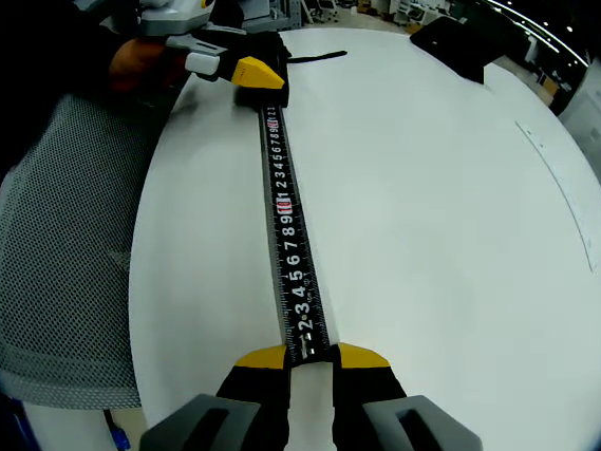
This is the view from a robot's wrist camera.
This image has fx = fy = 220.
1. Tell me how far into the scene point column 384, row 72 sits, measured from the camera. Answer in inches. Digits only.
10.1
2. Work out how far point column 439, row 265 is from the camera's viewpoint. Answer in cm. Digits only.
13.9
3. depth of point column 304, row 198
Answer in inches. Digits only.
6.7
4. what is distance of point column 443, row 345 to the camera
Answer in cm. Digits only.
11.5
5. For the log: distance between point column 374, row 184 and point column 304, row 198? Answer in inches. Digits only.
2.3
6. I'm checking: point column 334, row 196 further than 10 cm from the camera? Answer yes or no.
yes
